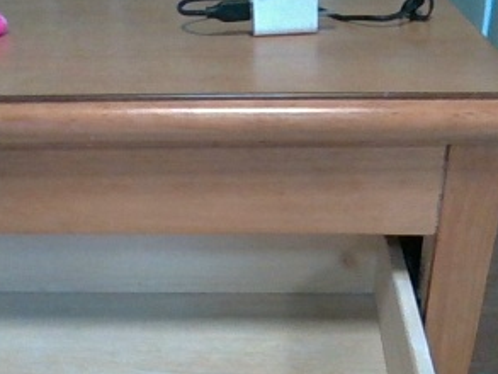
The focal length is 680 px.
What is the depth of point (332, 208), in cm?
40.4
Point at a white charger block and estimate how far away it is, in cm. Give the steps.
Location: (284, 2)
Opposite edges: (252, 6), (317, 2)
Size in pixels = sqrt((317 - 252)^2 + (6 - 2)^2) = 65 px
Real size ≈ 4.6 cm
Depth = focal length * real size / size in pixels = 680 * 4.6 / 65 = 48.1 cm
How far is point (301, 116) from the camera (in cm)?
36.7
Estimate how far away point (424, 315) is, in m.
0.444
